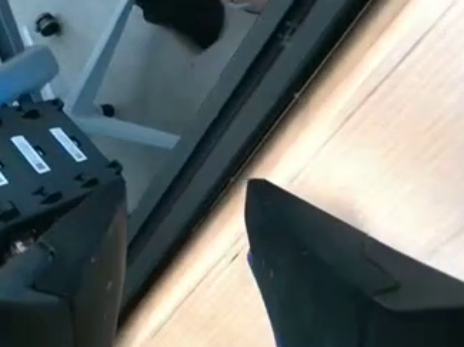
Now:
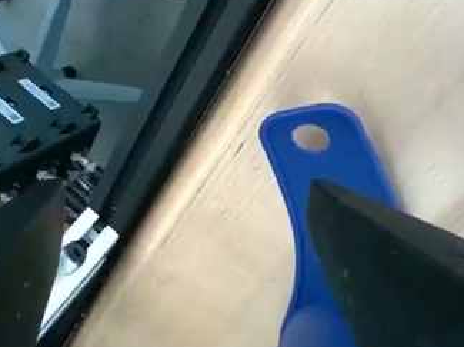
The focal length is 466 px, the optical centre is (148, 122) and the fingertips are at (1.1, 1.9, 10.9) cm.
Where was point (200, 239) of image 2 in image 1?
[190, 338]
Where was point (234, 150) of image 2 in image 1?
[229, 259]
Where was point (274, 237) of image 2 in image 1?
out of view
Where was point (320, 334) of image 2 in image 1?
out of view
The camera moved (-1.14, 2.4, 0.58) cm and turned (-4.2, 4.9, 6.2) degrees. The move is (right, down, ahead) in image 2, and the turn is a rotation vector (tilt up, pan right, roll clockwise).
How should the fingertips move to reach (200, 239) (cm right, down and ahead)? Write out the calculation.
Same point in image 1: (190, 338)
Lens distortion: small
Without the rotation = (190, 338) rotated by (4.2, -4.9, -6.2) degrees = (170, 293)
Shift in y = 293 - 239 = 54 px
Pixels from centre = 293 - 122 = 171 px
Depth = (focal length * move down - pixels from centre * move ahead) / shift = (466 * 2.4 - 171 * 0.58) / 54 = (1118.4 - 99.18) / 54 = 1019.22 / 54 = 18.9 cm
Right of the camera = (x - centre x) * depth / focal length = (200 - 148) * 18.9 / 466 = 2.1 cm
Down from the camera = (y - centre y) * depth / focal length = (239 - 122) * 18.9 / 466 = 4.7 cm
Offset = (right, down, depth) - fingertips = (2.1, 4.7, 18.9) - (1.1, 1.9, 10.9) = (1.0, 2.8, 8.0) cm
Between the fingers? no
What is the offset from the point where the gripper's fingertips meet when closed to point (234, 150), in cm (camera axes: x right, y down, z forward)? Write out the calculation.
Same point in image 1: (229, 259)
Lens distortion: small
Without the rotation = (229, 259) rotated by (4.2, -4.9, -6.2) degrees = (199, 214)
Shift in y = 214 - 150 = 64 px
Pixels from centre = 214 - 122 = 92 px
Depth = (focal length * move down - pixels from centre * move ahead) / shift = (466 * 2.4 - 92 * 0.58) / 64 = (1118.4 - 53.36) / 64 = 1065.04 / 64 = 16.6 cm
Right of the camera = (x - centre x) * depth / focal length = (234 - 148) * 16.6 / 466 = 3.1 cm
Down from the camera = (y - centre y) * depth / focal length = (150 - 122) * 16.6 / 466 = 1.0 cm
Offset = (right, down, depth) - fingertips = (3.1, 1.0, 16.6) - (1.1, 1.9, 10.9) = (2.0, -0.9, 5.7) cm
Between the fingers? no
